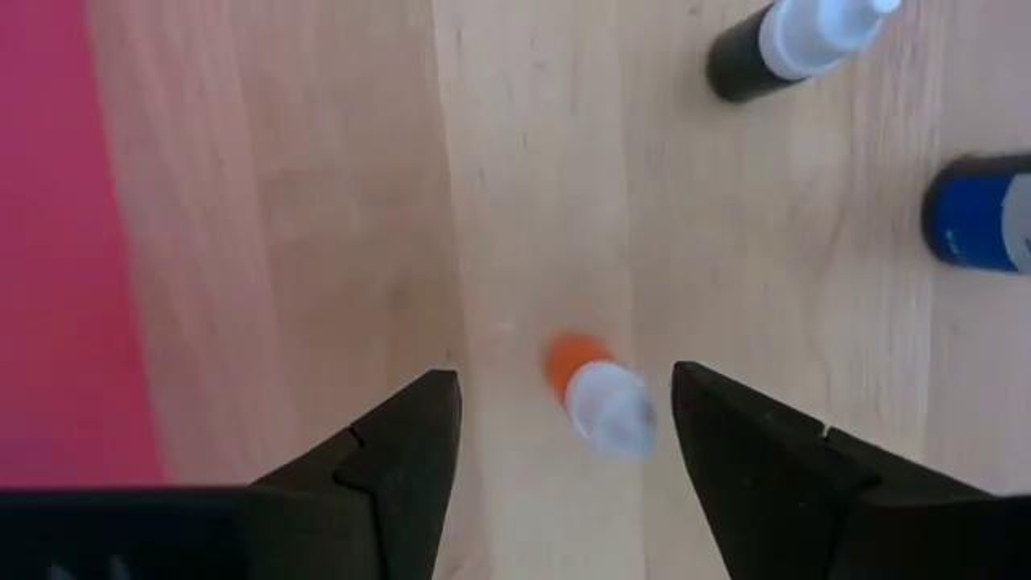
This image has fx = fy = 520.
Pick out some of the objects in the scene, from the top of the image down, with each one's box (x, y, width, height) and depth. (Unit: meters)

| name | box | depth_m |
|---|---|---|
| red mat | [0, 0, 161, 487] | 0.132 |
| blue bottle | [923, 155, 108, 119] | 0.136 |
| orange bottle white cap | [548, 335, 109, 124] | 0.111 |

